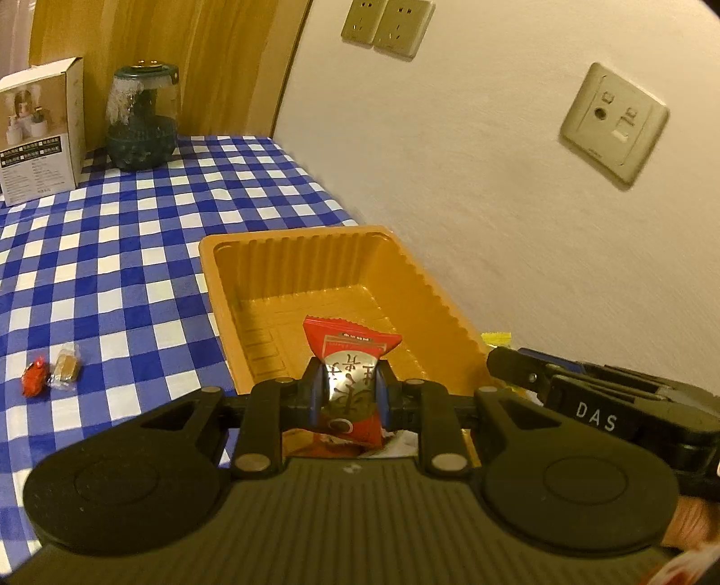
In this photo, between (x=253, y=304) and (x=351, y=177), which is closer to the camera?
(x=253, y=304)

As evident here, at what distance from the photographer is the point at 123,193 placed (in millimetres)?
380

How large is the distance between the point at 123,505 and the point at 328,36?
621mm

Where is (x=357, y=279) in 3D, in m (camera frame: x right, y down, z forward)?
(0.009, -0.005, 0.382)

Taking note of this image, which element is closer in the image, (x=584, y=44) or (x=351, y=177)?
(x=584, y=44)

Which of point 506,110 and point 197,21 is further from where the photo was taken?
point 197,21

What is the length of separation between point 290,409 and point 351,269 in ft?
0.924

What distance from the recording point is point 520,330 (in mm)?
320

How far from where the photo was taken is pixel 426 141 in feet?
1.208

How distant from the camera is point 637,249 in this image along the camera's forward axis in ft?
0.684

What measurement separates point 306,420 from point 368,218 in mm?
404

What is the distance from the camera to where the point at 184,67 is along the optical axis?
0.442 meters

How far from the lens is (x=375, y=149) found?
0.439 meters

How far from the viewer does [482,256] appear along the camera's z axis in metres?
0.344

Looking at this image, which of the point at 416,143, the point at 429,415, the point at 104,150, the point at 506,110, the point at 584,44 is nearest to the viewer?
the point at 429,415

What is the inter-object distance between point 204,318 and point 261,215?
18.9cm

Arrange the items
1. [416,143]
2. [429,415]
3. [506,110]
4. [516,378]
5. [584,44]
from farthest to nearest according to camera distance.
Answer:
[416,143]
[506,110]
[584,44]
[516,378]
[429,415]

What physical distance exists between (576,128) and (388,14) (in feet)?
0.983

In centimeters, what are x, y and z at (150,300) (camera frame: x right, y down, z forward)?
(-19.3, 1.5, 28.4)

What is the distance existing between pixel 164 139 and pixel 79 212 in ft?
0.571

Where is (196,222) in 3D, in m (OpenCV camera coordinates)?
(-0.190, -0.076, 0.384)

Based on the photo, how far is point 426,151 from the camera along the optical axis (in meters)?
0.373

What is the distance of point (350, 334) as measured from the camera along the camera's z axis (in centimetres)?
15.9
